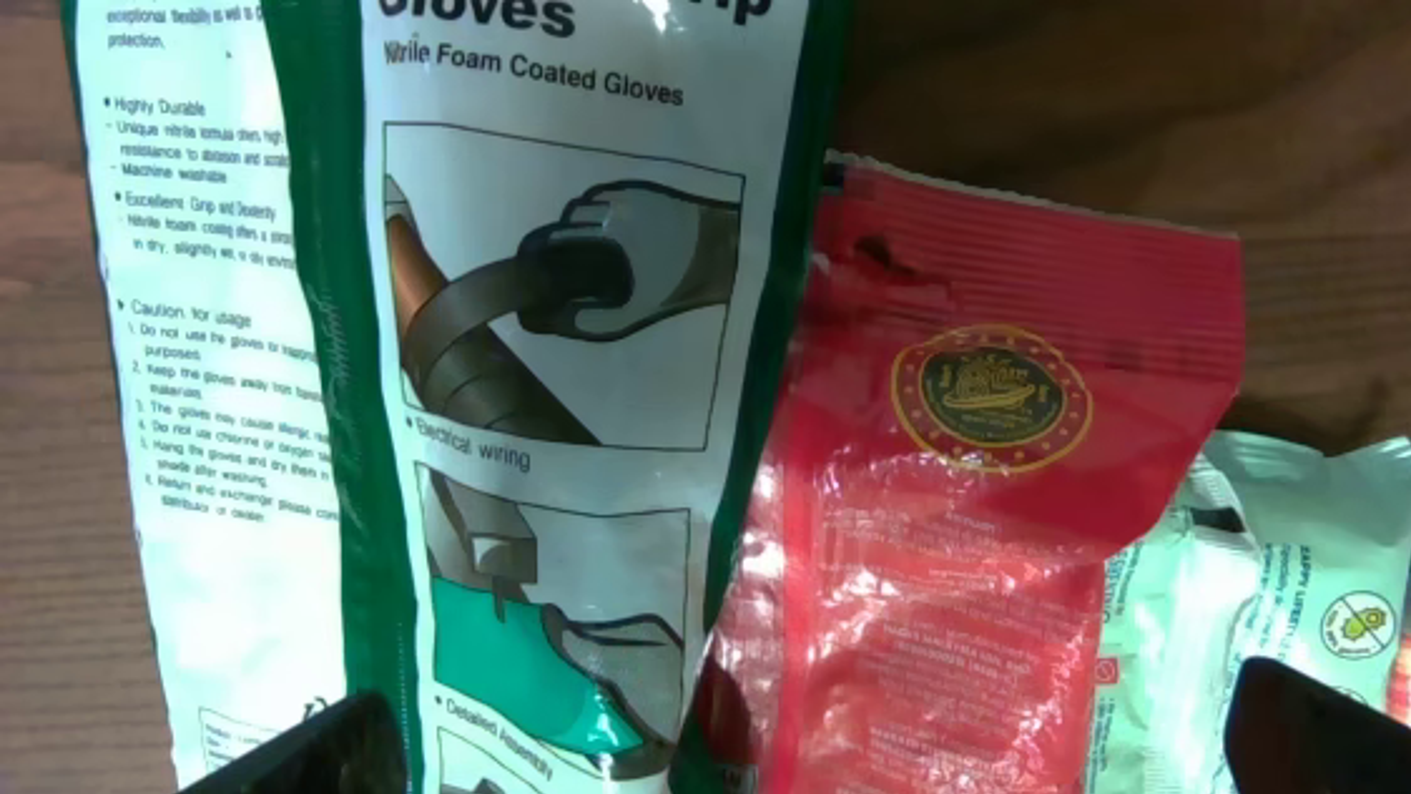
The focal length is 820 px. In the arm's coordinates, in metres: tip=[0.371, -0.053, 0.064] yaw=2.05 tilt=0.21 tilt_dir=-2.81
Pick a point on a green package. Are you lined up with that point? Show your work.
Green package: at (1264, 576)
Where the gripper would land: (789, 615)
Error right in the picture ≈ 0.086 m
Error up in the picture ≈ 0.000 m
Picture right, in the arm's axes = (cos(yaw), sin(yaw)) = (cos(2.05), sin(2.05)) = (-0.461, 0.887)
Picture up, in the arm's axes = (-sin(yaw), cos(yaw)) = (-0.887, -0.461)
Move = error right · picture right + error up · picture up = 0.086 · (-0.461, 0.887) + 0.000 · (-0.887, -0.461) = (-0.040, 0.076) m
Goal = tip + move = (0.371, -0.053) + (-0.040, 0.076) = (0.331, 0.023) m
Length of the move = √((-0.040)² + 0.076²) = 0.086 m
Lined up (within 0.02 m)? 0.086 ≥ 0.02, so no
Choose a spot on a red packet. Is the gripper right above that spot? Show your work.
Red packet: at (1018, 363)
Where the gripper would land: (789, 615)
Error right in the picture ≈ 0.035 m
Error up in the picture ≈ 0.041 m
Picture right, in the arm's axes = (cos(yaw), sin(yaw)) = (cos(2.05), sin(2.05)) = (-0.461, 0.887)
Picture up, in the arm's axes = (-sin(yaw), cos(yaw)) = (-0.887, -0.461)
Move = error right · picture right + error up · picture up = 0.035 · (-0.461, 0.887) + 0.041 · (-0.887, -0.461) = (-0.053, 0.012) m
Goal = tip + move = (0.371, -0.053) + (-0.053, 0.012) = (0.318, -0.041) m
Length of the move = √((-0.053)² + 0.012²) = 0.054 m
Lined up (within 0.02 m)? 0.054 ≥ 0.02, so no
